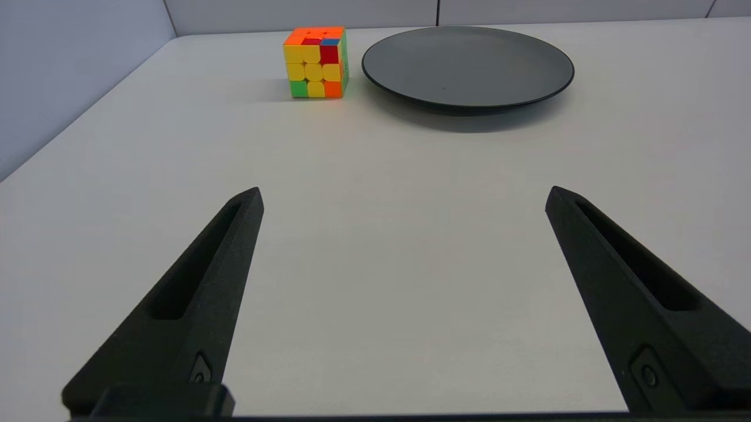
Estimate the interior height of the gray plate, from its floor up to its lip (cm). 1.6 cm
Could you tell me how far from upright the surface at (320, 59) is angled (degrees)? 0°
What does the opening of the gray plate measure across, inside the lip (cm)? 20.8 cm
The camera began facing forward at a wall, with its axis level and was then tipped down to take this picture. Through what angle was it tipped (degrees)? 42°
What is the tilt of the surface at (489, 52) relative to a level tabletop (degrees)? 8°
